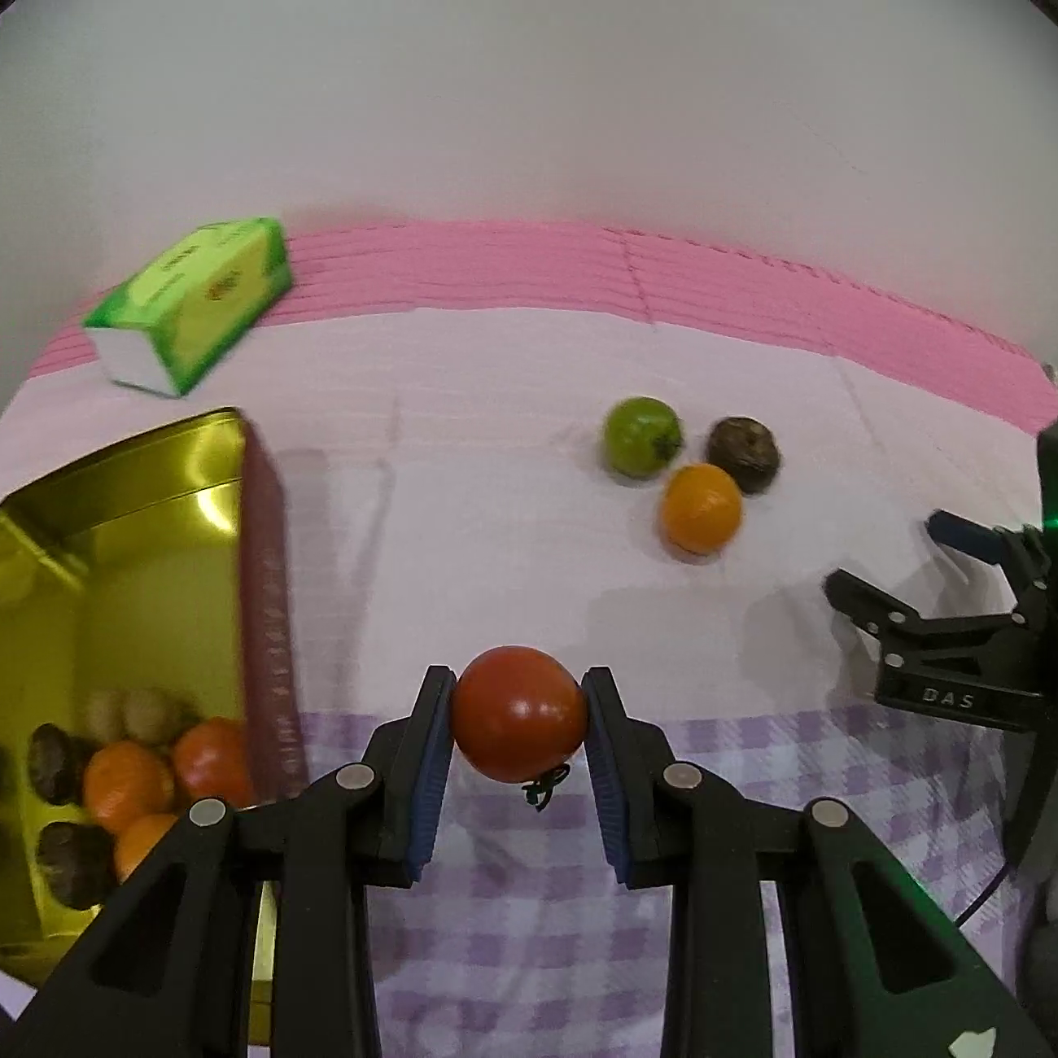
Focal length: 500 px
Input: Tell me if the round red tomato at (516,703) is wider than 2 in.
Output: nope
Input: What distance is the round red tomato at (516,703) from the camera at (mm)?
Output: 102 mm
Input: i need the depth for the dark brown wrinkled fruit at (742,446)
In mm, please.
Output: 219 mm
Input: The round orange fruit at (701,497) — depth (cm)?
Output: 19.2 cm
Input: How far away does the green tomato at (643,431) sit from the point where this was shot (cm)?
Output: 20.8 cm
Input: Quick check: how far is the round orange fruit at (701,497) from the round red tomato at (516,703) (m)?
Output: 0.128 m
